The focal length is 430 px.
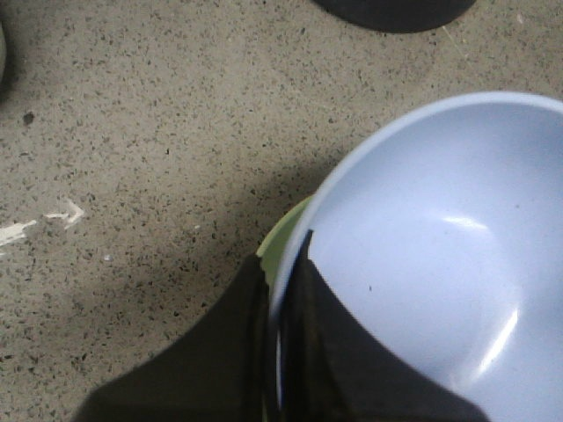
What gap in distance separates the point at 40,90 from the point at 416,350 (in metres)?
0.233

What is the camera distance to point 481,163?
0.504 ft

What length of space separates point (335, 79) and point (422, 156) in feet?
0.457

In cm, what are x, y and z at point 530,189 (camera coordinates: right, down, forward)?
(9.0, -0.1, 15.7)

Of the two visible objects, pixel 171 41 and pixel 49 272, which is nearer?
pixel 49 272

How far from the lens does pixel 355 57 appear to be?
11.03 inches

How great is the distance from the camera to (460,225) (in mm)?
165

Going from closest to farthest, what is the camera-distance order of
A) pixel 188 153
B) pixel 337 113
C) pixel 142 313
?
pixel 142 313 < pixel 188 153 < pixel 337 113

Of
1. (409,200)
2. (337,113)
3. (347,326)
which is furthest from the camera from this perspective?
(337,113)

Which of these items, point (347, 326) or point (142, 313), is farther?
point (142, 313)

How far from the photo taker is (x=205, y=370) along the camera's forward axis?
66 millimetres

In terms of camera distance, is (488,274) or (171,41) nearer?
(488,274)

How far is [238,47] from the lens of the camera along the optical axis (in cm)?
27.1

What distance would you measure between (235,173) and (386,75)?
119 mm

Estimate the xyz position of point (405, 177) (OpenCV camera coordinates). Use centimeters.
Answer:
(4.3, -0.5, 15.2)

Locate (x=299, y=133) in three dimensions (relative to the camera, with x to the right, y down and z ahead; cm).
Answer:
(1.0, -3.5, 25.7)

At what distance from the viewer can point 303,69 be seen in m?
0.272

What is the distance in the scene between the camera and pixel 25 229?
0.218 m

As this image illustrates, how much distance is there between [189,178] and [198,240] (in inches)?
1.41

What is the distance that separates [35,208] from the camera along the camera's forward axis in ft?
0.728

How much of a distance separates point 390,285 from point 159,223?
0.414 ft

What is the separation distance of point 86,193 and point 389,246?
0.159m

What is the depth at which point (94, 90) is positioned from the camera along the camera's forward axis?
248 mm
